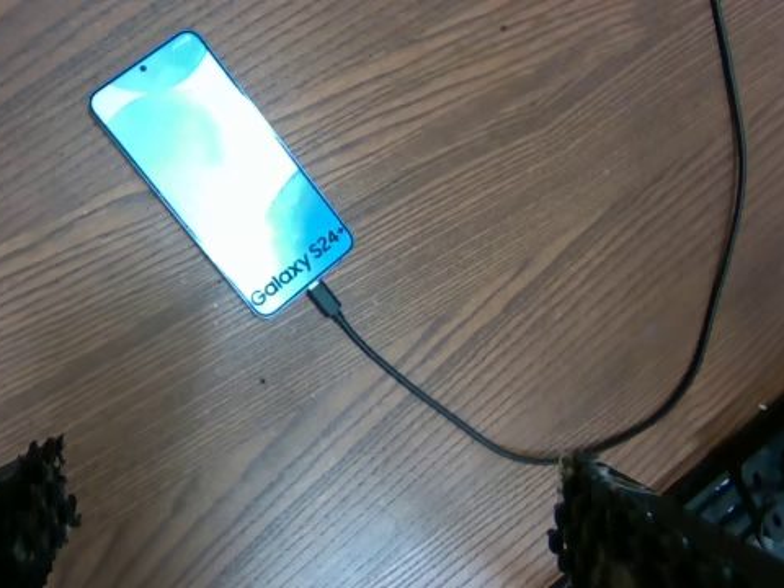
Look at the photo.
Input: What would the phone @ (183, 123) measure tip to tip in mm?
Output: 158
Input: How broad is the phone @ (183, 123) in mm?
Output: 75
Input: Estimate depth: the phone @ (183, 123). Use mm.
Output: 299
